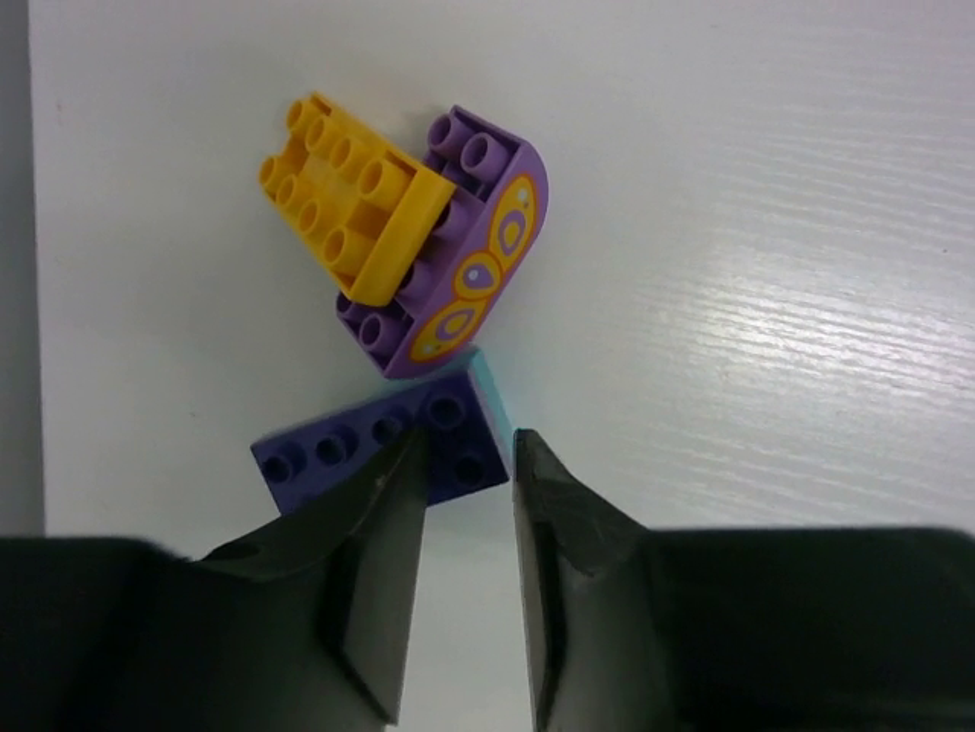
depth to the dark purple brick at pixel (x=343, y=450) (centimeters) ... 15.2
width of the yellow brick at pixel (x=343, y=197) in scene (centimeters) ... 3.0
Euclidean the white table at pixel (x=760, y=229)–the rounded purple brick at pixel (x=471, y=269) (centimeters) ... 8.0
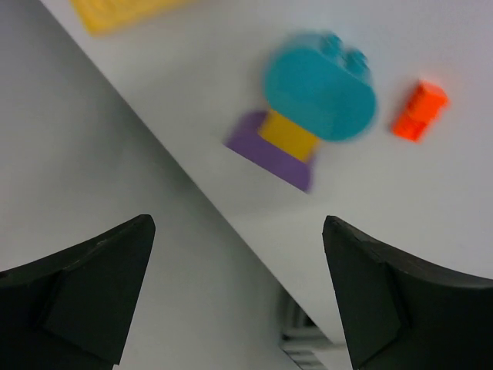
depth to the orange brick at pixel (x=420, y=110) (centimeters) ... 16.4
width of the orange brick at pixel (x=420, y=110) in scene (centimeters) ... 1.6
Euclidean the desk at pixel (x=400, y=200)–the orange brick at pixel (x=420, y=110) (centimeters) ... 8.0
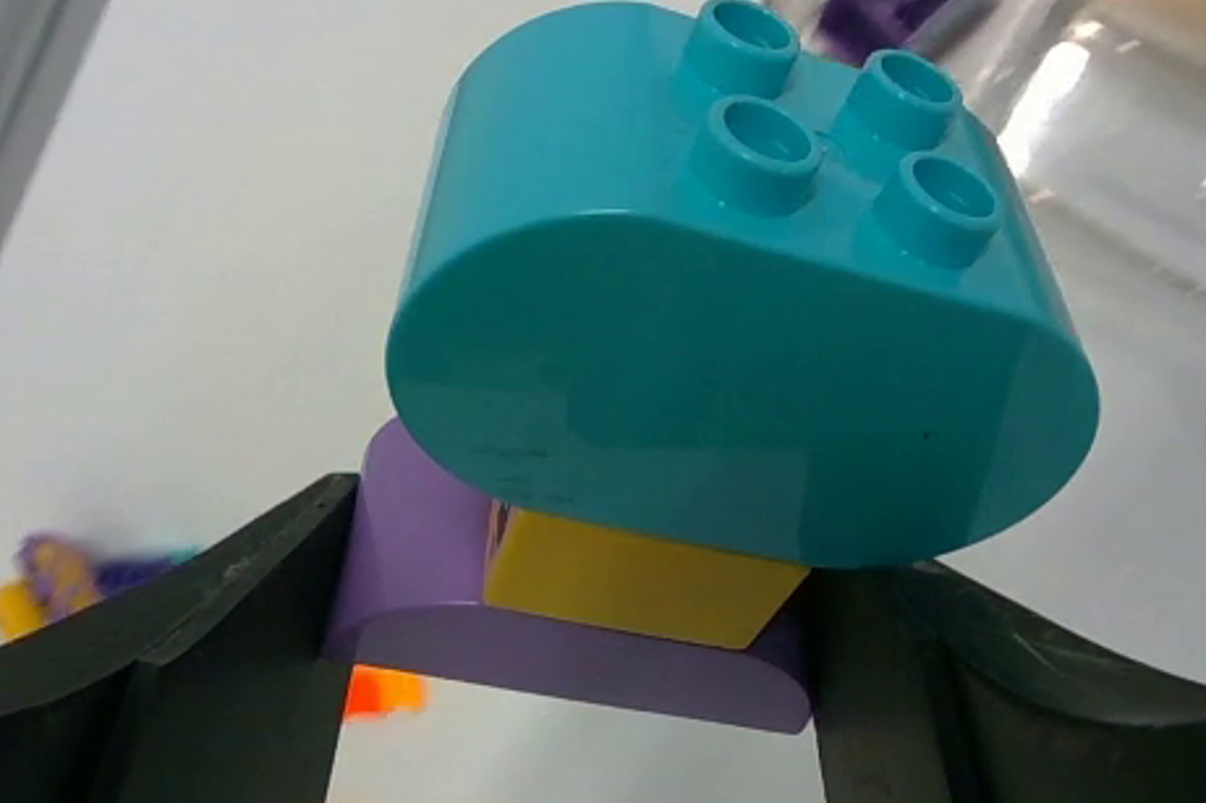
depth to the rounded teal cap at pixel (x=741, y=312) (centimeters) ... 7.9
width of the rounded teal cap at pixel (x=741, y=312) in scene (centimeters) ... 5.4
